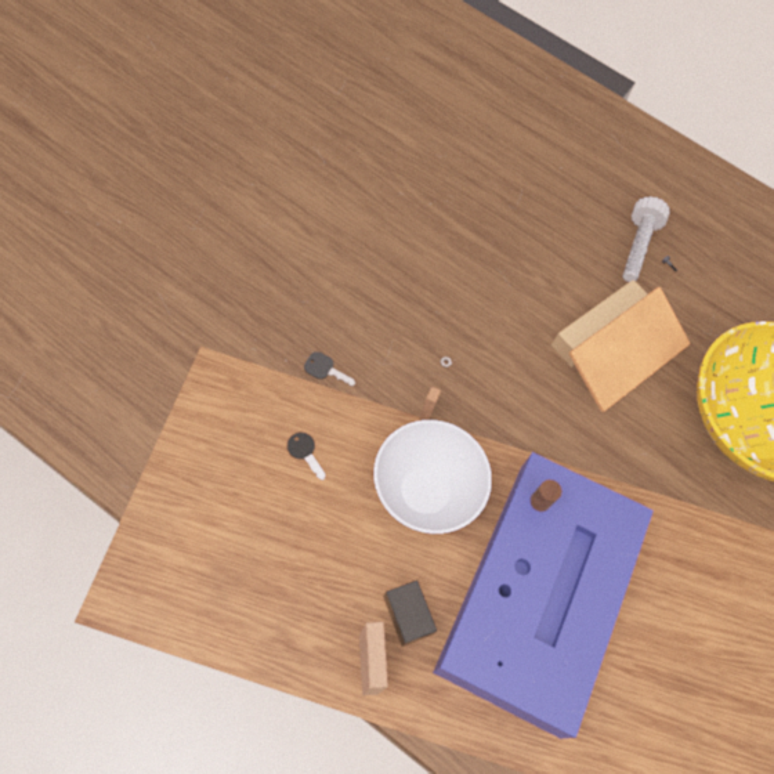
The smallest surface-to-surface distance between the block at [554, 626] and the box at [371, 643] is 4.9 centimetres.
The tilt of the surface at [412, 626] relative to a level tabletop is 0°.
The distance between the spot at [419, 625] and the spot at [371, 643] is 7.4 centimetres.
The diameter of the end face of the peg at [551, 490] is 2.0 centimetres.
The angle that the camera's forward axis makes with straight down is 25°.
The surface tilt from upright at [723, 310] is 90°.
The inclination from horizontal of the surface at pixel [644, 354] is 26°.
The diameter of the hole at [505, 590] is 1.2 centimetres.
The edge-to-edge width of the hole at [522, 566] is 1.5 centimetres.
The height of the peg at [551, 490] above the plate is 3.4 centimetres.
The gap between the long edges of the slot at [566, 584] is 2.0 centimetres.
